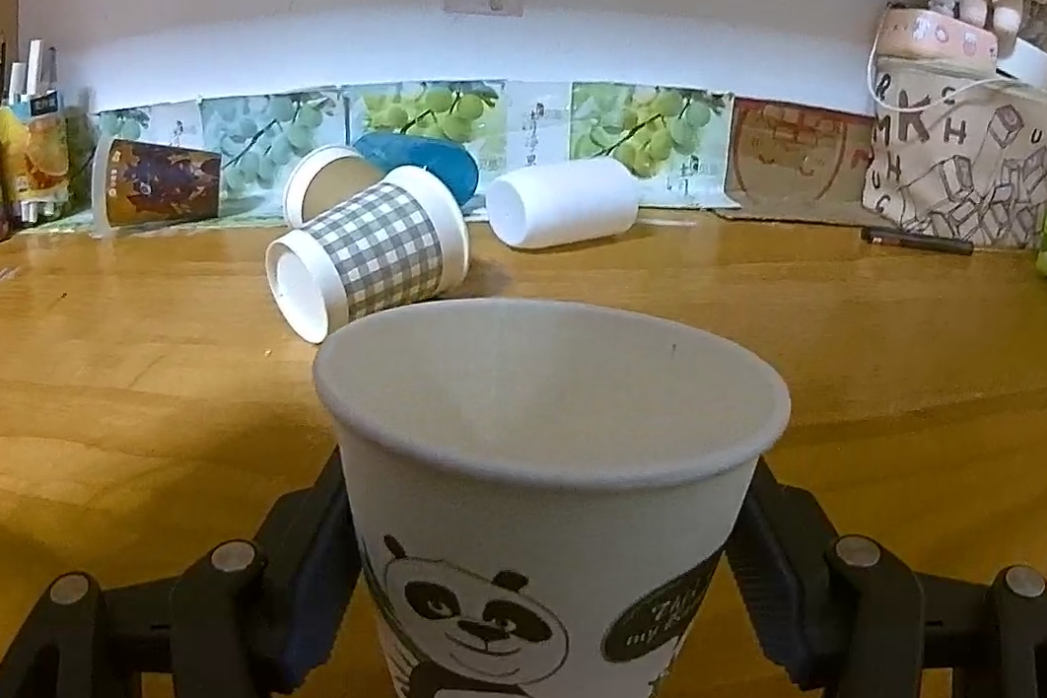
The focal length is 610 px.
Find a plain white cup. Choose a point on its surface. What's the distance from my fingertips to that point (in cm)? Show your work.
Where the fingertips would meet: at (553, 441), depth ≈ 12.9 cm
Plain white cup: at (564, 202), depth ≈ 39.9 cm
Ahead = object depth − fingertip depth = 39.9 − 12.9 = 27.0 cm
Right of the fingertips ≈ 0.9 cm
Down from the fingertips ≈ -8.3 cm
Total distance = √(ahead² + right² + down²) = √(27.0² + 0.9² + (-8.3)²) = 28.3 cm
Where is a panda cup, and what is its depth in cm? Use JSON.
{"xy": [549, 535], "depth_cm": 6.3}
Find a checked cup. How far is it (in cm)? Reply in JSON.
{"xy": [372, 259], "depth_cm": 26.8}
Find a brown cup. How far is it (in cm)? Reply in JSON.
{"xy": [327, 185], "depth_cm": 36.7}
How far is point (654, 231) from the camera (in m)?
0.468
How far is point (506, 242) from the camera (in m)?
0.412
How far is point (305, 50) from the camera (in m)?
0.510
